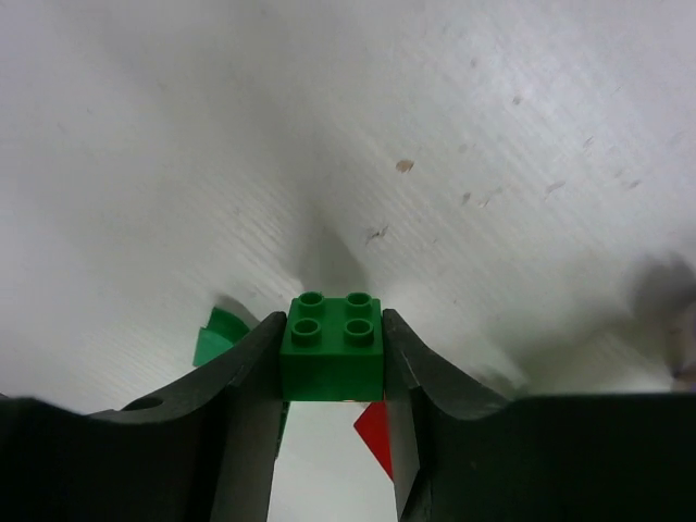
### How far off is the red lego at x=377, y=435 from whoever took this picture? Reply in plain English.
The photo places the red lego at x=377, y=435 at a depth of 0.164 m.

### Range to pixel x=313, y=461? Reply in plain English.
In camera coordinates, pixel x=313, y=461 has a depth of 0.215 m.

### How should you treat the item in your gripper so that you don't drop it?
Keep a steady, gentle grip.

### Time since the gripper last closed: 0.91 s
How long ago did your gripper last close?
0.91 seconds ago

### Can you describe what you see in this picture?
A gripper with dark jaws is holding a green toy brick above a scuffed, pale surface, with another green object and a red object partly visible nearby.

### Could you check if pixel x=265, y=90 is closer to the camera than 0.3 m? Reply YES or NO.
YES

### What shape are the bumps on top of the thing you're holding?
They are round.

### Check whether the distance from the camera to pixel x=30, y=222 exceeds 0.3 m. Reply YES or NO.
NO

